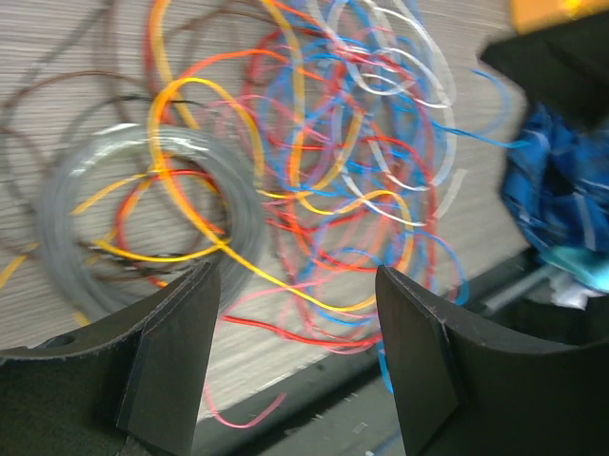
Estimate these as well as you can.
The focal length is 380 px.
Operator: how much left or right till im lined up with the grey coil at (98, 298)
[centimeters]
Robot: left 10.0 centimeters
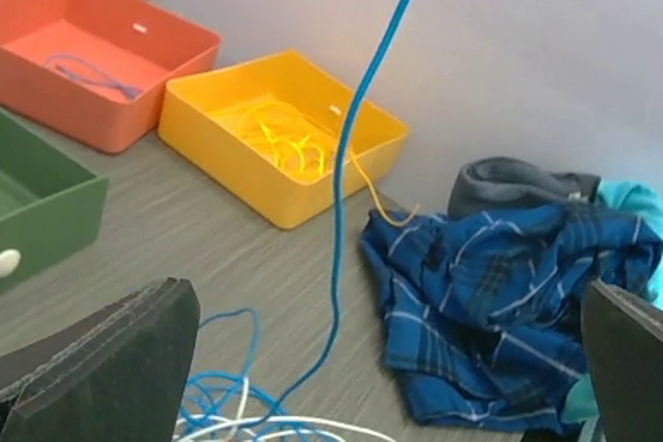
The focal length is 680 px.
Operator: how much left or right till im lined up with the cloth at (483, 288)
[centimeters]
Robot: right 7.3 centimeters
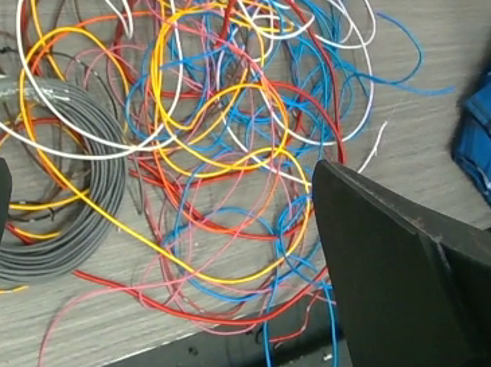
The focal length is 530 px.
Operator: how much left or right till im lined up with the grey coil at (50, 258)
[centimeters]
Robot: left 6.6 centimeters
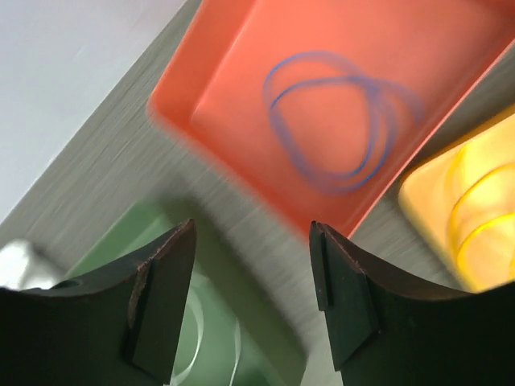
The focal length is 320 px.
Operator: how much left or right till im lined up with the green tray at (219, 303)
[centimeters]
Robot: left 2.8 centimeters
